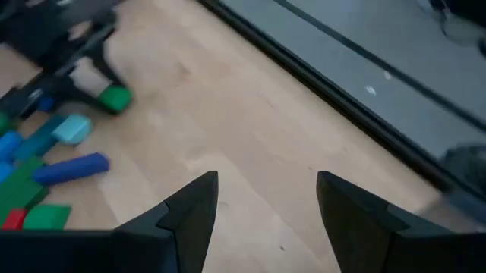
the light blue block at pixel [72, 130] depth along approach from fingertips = 7.8 in
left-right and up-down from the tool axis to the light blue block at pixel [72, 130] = 9.1 in to the left and 1.7 in down
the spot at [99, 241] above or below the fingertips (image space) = Below
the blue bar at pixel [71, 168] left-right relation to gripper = Left
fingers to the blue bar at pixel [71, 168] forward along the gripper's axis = 6.1 in
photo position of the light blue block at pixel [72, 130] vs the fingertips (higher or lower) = Higher
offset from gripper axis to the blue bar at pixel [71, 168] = 8.3 in to the left and 3.0 in down
